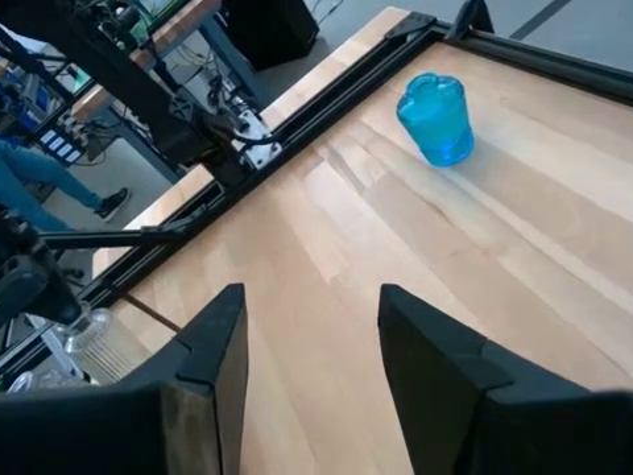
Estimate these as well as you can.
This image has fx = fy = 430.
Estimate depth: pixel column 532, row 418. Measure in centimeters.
5.1 centimeters.

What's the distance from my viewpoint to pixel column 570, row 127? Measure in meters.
0.452 meters.

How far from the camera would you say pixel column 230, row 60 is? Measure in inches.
79.6 inches.

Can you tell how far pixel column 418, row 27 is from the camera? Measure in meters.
0.676 meters.

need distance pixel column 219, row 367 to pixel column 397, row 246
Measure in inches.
16.6 inches.

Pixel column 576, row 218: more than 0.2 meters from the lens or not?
Yes.

